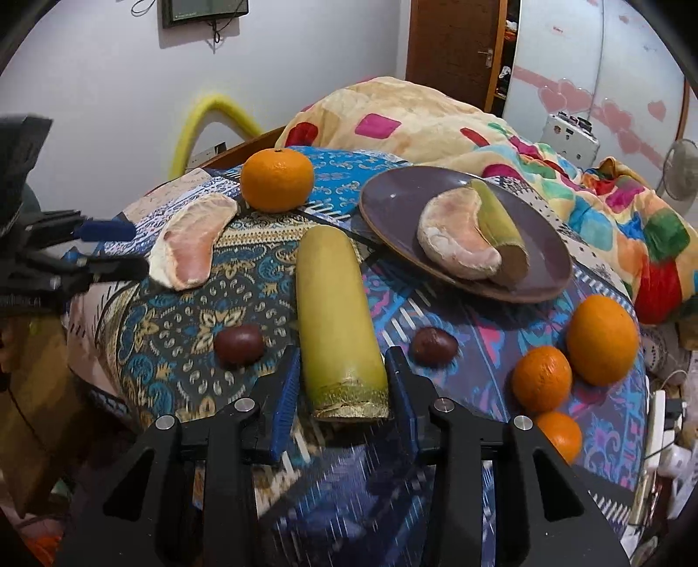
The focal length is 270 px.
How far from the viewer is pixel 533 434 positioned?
56 millimetres

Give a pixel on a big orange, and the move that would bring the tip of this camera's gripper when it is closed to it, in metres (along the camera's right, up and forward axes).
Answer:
(277,179), offset (-0.051, 0.123, 0.066)

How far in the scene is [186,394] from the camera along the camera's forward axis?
0.112m

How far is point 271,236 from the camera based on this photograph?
0.662 feet

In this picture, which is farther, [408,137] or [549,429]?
[408,137]

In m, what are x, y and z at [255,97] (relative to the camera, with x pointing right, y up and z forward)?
(-0.440, 0.986, 1.075)

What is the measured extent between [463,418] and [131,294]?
210 millimetres

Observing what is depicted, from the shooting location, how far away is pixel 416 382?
0.091 meters

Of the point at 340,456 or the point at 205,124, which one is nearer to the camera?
the point at 340,456

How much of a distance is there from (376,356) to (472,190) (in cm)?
15.6

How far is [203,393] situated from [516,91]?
2.134 metres

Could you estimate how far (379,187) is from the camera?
8.99 inches

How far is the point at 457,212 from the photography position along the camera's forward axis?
169mm

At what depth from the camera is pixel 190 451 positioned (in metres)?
0.061

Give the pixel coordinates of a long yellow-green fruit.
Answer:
(338,321)

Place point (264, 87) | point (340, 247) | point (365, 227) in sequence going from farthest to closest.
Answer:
point (264, 87) → point (365, 227) → point (340, 247)

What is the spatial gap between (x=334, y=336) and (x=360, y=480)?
64 millimetres

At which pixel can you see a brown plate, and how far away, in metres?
[393,205], 0.220 metres

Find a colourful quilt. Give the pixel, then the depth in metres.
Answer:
[415, 122], 0.502 metres

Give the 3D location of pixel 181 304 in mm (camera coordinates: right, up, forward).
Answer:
(-102, -10, 152)

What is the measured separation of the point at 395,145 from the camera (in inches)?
18.62
